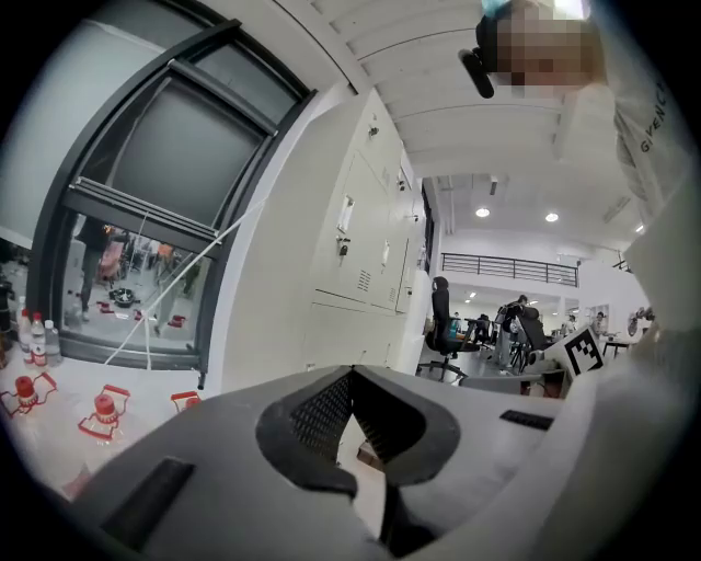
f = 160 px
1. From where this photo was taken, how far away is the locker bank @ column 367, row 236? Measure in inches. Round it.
around 21 inches
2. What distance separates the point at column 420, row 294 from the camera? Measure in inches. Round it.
around 44 inches
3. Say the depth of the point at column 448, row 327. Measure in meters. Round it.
around 1.66 meters
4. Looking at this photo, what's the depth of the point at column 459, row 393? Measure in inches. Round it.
around 2 inches
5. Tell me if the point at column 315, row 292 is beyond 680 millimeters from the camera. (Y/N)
N
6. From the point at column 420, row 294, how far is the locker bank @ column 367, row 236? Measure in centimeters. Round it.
around 77 centimeters
